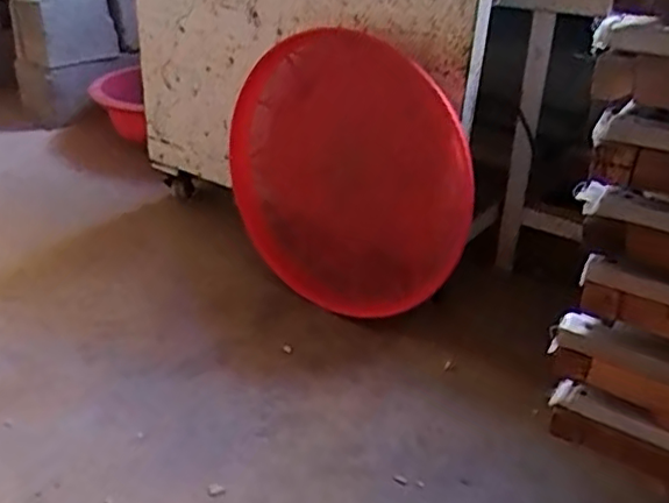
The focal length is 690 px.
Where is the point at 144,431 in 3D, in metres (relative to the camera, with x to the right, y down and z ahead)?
(-0.278, 0.264, 0.997)

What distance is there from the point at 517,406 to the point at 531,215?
0.420 m

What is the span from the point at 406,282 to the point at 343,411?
29.3 cm

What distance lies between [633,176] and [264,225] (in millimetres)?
999

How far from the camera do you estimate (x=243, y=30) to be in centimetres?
129.6

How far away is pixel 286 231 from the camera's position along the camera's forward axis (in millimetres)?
1333

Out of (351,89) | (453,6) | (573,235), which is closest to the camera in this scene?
(453,6)

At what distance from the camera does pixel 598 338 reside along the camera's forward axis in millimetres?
469

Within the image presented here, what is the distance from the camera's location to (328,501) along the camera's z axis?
89.8 centimetres

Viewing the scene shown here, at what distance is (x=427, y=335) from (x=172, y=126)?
0.717m

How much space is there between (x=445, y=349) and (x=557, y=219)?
330 millimetres

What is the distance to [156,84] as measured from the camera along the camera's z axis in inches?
58.68

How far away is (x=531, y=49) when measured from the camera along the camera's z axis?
1309 mm

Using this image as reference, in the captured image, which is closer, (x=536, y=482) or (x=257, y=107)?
(x=536, y=482)

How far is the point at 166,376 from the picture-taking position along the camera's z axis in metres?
1.136

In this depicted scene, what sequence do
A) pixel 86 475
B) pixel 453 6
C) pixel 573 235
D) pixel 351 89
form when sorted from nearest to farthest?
pixel 86 475, pixel 453 6, pixel 351 89, pixel 573 235

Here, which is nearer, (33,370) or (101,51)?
(33,370)

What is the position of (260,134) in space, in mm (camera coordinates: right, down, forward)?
(-144, -225, 1324)

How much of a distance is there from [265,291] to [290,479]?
1.629 feet

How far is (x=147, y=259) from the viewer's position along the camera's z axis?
149.3cm

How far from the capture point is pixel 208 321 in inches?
50.92

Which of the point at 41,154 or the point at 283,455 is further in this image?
the point at 41,154

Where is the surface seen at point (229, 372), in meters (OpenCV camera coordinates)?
(-0.175, 0.201, 1.137)
